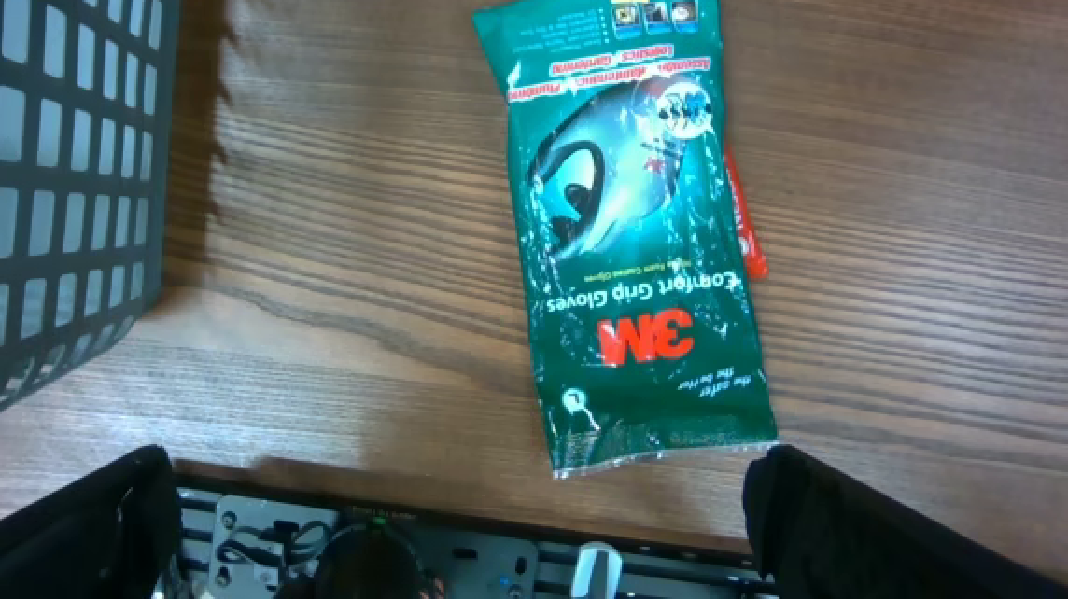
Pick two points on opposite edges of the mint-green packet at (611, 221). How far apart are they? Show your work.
Actual size ≈ 12.5 cm
Endpoints: (518, 236), (730, 202)
Size in the image = √((730 - 518)² + (236 - 202)²) = 215 px
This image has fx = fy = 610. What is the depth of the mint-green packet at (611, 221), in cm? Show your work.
Depth = focal length · actual size / size in the image = 610 · 12.5 / 215 = 35.5 cm
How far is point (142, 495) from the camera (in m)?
0.086
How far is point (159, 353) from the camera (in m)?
0.390
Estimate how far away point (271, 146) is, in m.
0.381
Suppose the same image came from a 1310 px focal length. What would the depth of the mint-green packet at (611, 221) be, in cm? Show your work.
Depth = focal length · actual size / size in the image = 1310 · 12.5 / 215 = 76.2 cm
